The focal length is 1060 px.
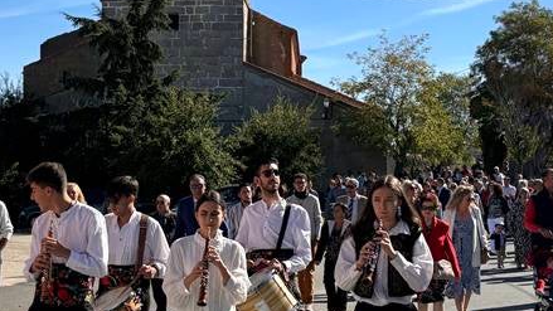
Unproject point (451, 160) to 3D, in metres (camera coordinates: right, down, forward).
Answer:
(7.95, 0.23, 49.08)

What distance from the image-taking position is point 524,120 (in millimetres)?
60633

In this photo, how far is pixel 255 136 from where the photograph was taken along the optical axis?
42.4 metres

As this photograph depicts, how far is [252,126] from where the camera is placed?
141ft

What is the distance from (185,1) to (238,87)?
14.6 feet

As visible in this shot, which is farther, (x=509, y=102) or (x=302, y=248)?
(x=509, y=102)

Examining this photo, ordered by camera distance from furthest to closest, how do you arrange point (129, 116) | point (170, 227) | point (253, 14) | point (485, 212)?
point (253, 14)
point (129, 116)
point (485, 212)
point (170, 227)

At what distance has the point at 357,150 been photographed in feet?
151

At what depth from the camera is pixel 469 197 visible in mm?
14256

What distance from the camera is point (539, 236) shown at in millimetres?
12686

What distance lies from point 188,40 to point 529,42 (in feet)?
73.4

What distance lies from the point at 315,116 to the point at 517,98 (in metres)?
18.7

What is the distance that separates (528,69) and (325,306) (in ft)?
152

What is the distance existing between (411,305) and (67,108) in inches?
1634

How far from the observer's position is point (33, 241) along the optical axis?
7423 millimetres

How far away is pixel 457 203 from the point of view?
14.4 meters

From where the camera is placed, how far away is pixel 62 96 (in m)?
46.4

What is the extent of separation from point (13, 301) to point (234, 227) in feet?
17.3

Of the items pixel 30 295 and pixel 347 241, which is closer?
pixel 347 241

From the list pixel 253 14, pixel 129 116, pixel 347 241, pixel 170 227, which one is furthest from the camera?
pixel 253 14

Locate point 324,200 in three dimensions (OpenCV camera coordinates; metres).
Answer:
(1.82, 1.74, 40.99)

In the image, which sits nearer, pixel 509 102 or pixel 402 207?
pixel 402 207

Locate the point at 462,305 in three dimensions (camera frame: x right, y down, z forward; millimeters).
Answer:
(2437, 1966, 14136)
